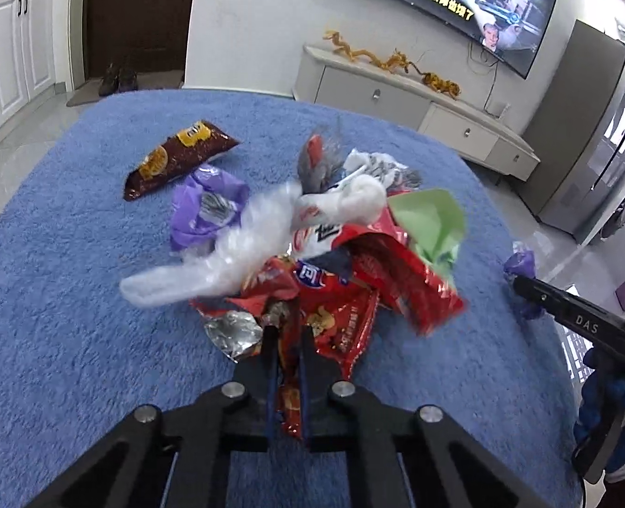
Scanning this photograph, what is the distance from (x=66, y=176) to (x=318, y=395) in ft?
0.945

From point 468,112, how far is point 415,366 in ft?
5.415

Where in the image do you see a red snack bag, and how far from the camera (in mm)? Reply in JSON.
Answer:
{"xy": [334, 317], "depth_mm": 141}

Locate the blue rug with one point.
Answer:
(37, 317)

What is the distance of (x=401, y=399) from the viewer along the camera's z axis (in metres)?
0.155

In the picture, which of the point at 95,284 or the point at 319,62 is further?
the point at 319,62

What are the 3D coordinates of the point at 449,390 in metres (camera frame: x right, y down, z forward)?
(0.096, 0.093, 0.165)

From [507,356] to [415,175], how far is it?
0.183 m

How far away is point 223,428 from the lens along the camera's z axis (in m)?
0.063

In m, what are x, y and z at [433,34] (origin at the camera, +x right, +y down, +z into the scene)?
(0.716, -1.235, 1.147)

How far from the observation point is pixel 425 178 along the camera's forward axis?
0.337m

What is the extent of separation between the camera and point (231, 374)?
139 millimetres

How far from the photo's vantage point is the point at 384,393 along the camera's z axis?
15.5cm

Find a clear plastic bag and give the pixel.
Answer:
[237, 252]

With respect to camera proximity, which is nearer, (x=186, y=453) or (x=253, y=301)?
(x=186, y=453)

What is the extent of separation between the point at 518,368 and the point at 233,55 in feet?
5.298

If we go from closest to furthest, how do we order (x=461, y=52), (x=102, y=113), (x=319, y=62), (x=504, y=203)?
(x=102, y=113), (x=319, y=62), (x=461, y=52), (x=504, y=203)

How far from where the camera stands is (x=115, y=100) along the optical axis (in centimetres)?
29.6

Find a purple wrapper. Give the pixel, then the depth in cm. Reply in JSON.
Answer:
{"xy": [204, 205], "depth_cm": 15.4}

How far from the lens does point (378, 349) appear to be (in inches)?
6.81

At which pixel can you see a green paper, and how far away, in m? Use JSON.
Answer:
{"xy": [432, 220], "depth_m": 0.183}

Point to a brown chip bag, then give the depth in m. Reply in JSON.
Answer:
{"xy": [181, 155], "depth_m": 0.205}

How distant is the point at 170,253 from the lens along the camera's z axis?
0.576ft
